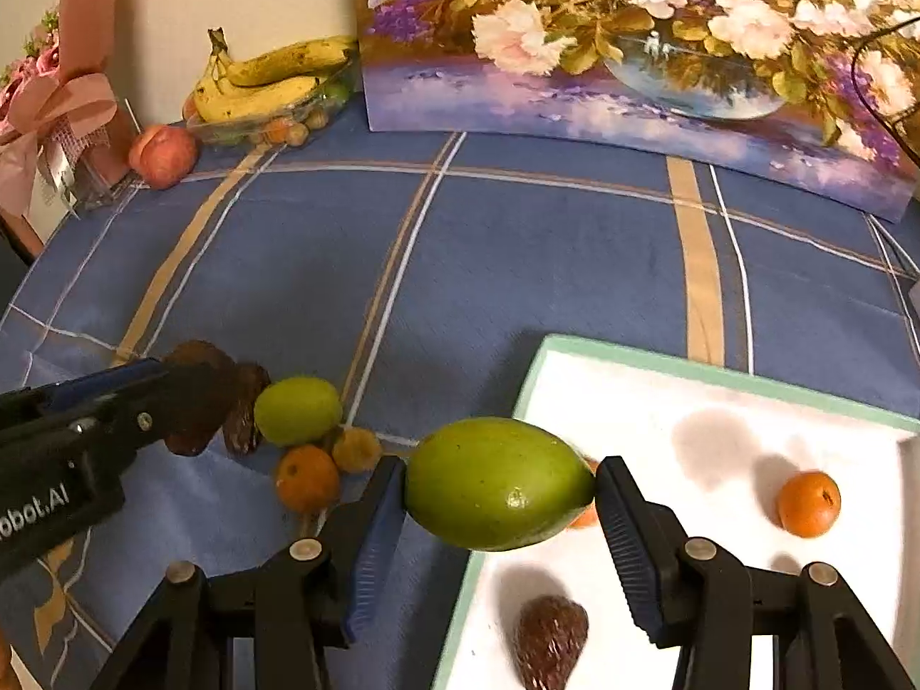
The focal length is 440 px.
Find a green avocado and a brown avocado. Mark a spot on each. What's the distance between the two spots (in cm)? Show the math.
Green avocado: pixel (497, 485), depth ≈ 10.0 cm
Brown avocado: pixel (214, 413), depth ≈ 12.4 cm
Difference in the image plane ≈ 9.5 cm
Depth difference = 12.4 − 10.0 = 2.4 cm
Straight-line distance = √(difference in the image plane² + depth difference²) = √(9.5² + 2.4²) = 9.8 cm
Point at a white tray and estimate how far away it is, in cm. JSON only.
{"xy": [714, 385], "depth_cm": 22.5}
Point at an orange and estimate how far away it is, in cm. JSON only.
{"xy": [808, 502], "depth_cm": 17.5}
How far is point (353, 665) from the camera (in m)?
0.17
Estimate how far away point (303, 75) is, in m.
0.35
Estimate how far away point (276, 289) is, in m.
0.29
